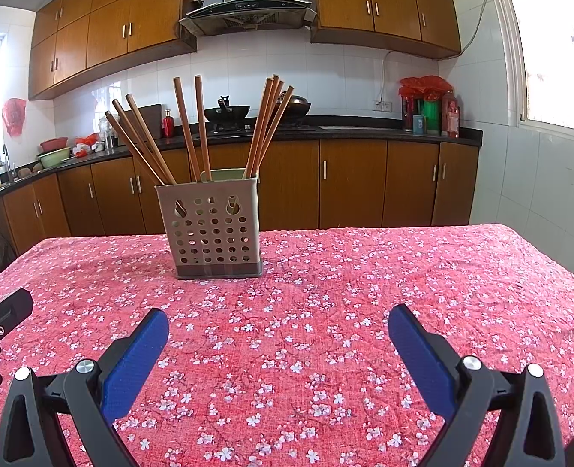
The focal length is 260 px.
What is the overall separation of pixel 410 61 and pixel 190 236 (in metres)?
2.256

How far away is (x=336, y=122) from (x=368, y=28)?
0.786 metres

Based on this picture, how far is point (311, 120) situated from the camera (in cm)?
186.9

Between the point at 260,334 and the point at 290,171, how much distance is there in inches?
50.88

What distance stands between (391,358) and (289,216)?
1.386 m

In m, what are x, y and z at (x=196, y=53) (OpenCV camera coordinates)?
(-0.688, -1.393, 1.614)

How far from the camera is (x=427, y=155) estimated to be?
4.711 feet

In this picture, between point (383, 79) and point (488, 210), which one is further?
point (383, 79)

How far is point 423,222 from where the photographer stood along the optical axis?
1.629 m

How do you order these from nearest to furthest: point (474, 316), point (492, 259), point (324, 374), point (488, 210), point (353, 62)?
point (324, 374)
point (474, 316)
point (492, 259)
point (488, 210)
point (353, 62)

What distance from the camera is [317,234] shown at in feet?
1.623

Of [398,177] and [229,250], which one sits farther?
[398,177]

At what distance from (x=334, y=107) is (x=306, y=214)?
0.916 meters

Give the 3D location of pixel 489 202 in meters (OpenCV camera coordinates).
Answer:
(1.356, -0.205, 1.378)

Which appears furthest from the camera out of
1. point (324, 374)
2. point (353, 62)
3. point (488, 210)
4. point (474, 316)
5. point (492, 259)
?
point (353, 62)

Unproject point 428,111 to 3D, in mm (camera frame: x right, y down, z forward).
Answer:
(1065, -901, 1619)

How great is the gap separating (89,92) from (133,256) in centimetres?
234.5

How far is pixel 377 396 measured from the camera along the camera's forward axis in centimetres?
18.6

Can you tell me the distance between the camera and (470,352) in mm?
208

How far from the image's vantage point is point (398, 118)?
1.861 metres

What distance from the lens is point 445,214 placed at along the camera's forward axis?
1.602m

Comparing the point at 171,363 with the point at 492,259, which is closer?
the point at 171,363

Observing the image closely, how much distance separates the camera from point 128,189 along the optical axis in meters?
1.457
